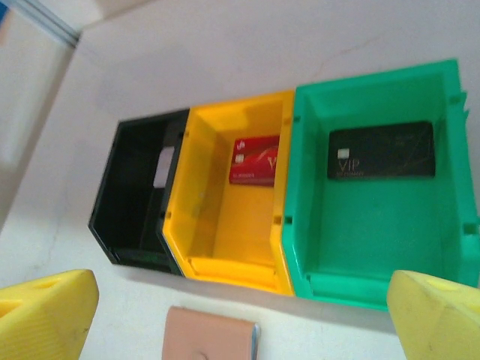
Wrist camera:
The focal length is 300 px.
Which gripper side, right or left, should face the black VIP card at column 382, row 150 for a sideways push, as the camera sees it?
right
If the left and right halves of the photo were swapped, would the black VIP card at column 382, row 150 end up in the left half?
yes
